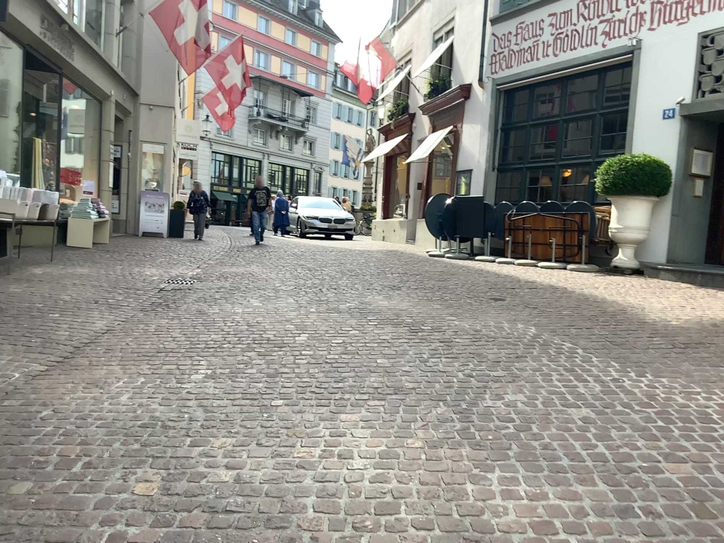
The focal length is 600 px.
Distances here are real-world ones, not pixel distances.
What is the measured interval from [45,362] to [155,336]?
0.91 m

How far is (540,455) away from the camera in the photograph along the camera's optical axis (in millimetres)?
2740

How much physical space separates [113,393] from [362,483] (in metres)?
1.80

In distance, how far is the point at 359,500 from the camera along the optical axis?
235 centimetres

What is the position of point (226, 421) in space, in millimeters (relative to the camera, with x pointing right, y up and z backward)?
(-678, -781, -3109)

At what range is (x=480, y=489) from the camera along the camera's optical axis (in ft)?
8.02

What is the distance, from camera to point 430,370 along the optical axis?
4035 millimetres

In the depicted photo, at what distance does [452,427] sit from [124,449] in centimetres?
160

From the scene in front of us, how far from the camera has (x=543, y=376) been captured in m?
3.87

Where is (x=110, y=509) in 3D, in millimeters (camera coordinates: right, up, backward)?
(-944, -912, -2287)

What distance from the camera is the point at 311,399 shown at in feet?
11.3

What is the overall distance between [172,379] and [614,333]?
3.49 metres

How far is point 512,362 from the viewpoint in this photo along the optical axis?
13.8 ft

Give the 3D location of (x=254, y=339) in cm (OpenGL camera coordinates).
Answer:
(-82, -55, -483)

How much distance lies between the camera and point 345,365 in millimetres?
4141

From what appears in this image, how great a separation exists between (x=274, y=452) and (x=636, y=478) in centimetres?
159

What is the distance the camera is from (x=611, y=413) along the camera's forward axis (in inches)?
127

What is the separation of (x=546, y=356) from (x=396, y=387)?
132 cm
